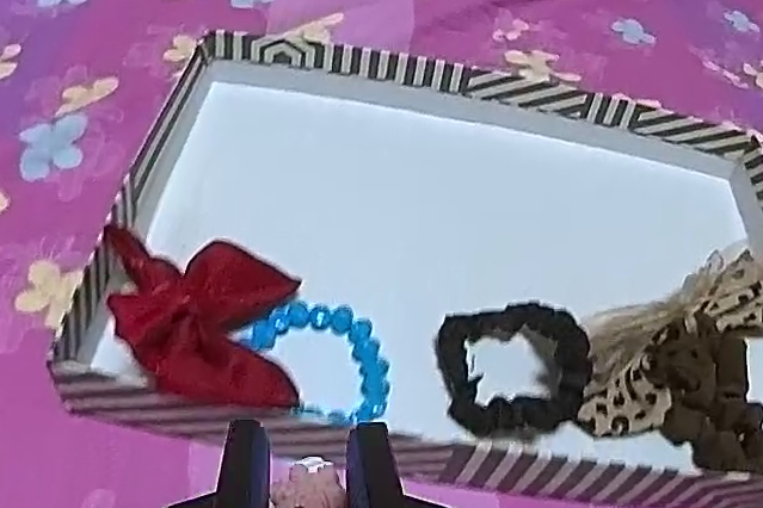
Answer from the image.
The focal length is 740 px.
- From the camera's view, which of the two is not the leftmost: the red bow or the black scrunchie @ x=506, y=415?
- The black scrunchie.
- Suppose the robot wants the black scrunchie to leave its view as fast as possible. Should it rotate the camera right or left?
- Left.
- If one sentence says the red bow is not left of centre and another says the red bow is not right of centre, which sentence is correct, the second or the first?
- The second.
